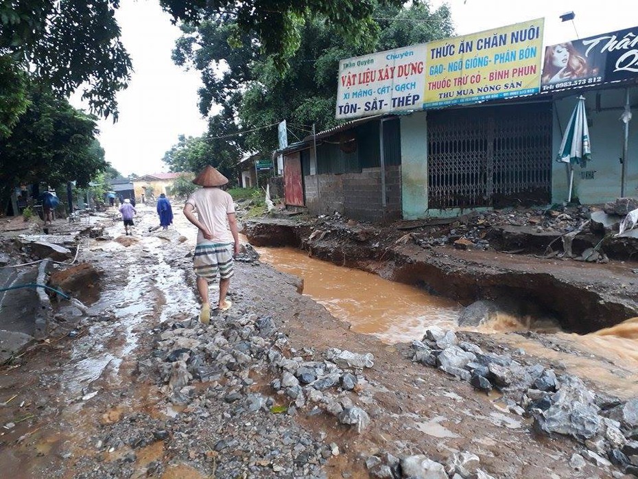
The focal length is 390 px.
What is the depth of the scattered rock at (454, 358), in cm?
366.8
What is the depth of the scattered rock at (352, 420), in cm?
265.0
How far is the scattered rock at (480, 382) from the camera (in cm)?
325.9
